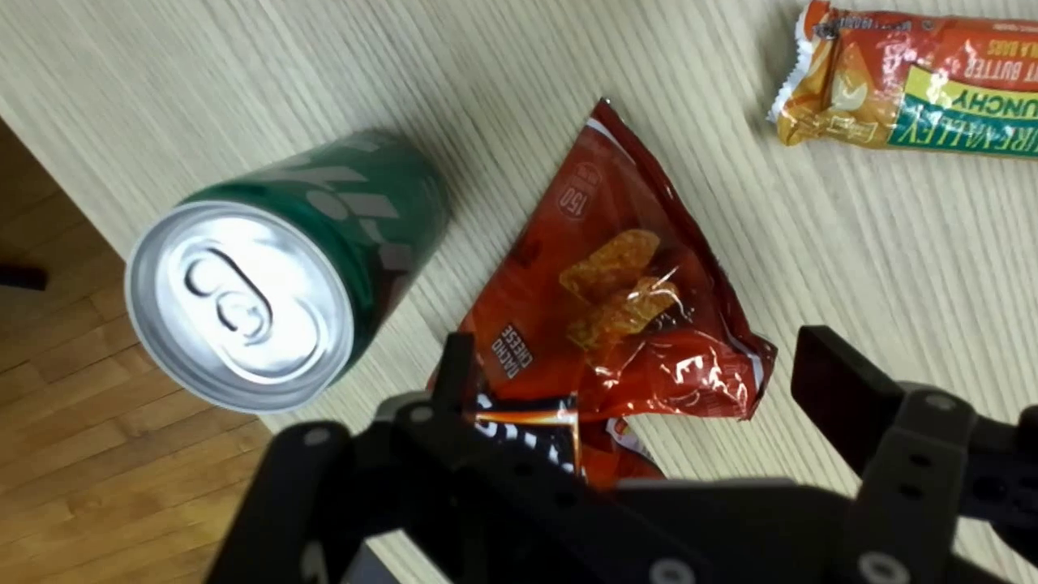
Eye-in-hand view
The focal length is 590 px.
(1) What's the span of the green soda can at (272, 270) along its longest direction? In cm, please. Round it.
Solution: 11 cm
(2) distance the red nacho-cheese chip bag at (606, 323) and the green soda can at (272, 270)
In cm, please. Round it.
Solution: 10 cm
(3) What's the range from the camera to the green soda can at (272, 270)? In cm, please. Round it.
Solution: 13 cm
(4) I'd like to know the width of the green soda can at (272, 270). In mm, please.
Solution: 49 mm
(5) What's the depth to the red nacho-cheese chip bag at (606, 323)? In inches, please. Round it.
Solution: 7 in
